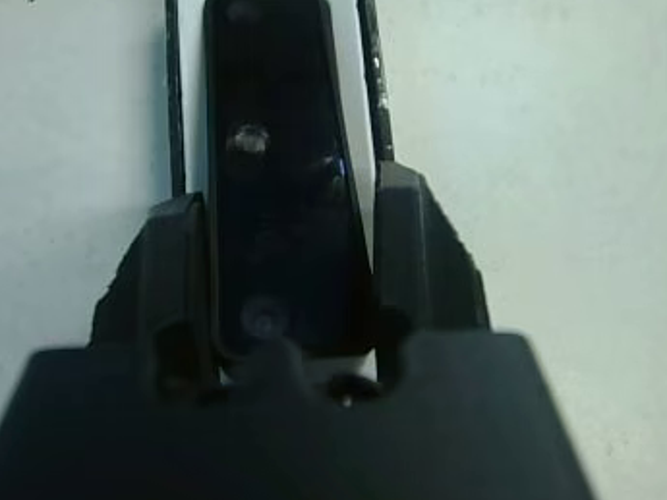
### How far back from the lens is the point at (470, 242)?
About 0.152 meters.

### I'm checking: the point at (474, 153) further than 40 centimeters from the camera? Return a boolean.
false

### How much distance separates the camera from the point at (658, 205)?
Maybe 0.161 meters.

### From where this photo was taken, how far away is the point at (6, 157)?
Close to 0.137 meters.

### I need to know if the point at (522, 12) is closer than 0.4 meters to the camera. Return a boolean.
true

